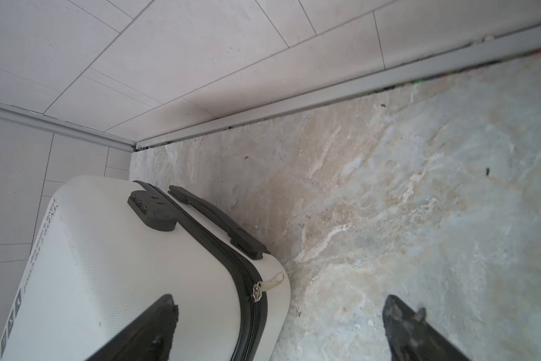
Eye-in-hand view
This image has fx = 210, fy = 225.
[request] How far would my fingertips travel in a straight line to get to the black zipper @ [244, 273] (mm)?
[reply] 125
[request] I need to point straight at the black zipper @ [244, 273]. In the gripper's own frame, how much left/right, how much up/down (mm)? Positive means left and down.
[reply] [28, 81]
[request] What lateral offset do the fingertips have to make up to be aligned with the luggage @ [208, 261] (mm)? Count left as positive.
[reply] 62
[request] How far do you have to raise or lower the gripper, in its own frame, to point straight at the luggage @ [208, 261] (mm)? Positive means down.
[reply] 68
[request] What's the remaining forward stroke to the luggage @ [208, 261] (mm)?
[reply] 94
